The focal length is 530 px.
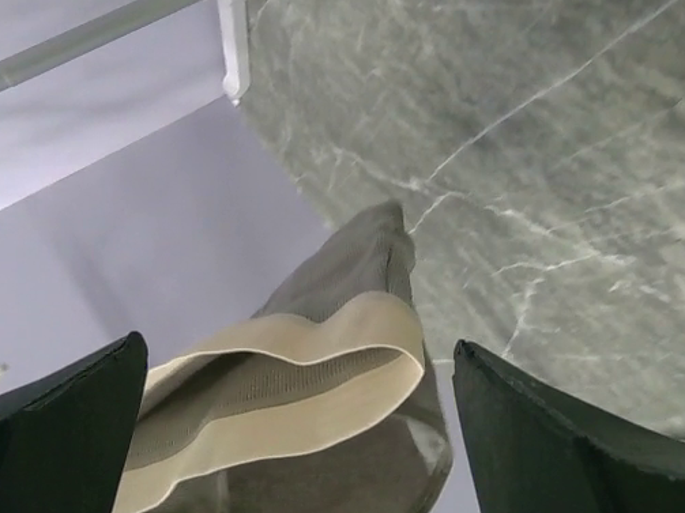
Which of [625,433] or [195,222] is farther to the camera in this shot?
[195,222]

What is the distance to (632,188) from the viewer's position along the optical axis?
0.962 feet

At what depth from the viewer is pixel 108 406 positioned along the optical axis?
11.8 centimetres

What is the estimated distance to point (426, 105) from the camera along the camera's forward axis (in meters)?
0.41

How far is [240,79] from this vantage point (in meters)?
0.70

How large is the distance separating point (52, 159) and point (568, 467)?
845mm

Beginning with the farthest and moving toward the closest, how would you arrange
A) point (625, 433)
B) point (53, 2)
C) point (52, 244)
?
point (52, 244), point (53, 2), point (625, 433)

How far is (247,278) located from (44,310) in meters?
0.28

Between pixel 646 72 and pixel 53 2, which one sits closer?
pixel 646 72

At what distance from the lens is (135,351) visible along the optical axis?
5.40 inches

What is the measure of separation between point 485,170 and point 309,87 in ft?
0.83

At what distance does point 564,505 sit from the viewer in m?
0.08

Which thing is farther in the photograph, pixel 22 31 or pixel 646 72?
pixel 22 31

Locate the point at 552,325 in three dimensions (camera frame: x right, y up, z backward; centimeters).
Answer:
(16.5, -5.5, -42.3)

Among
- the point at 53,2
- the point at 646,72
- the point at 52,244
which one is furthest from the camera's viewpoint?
the point at 52,244

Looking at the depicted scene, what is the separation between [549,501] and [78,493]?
90 mm

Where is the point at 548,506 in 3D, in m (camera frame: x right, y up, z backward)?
(0.034, -0.042, -0.087)

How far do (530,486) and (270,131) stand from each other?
27.97 inches

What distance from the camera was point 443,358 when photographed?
65.5 centimetres

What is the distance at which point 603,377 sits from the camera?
1.314 feet

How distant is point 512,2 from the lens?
0.979 feet

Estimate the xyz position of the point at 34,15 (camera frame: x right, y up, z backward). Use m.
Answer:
(-0.355, 0.278, -0.610)

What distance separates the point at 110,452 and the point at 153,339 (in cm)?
62.4
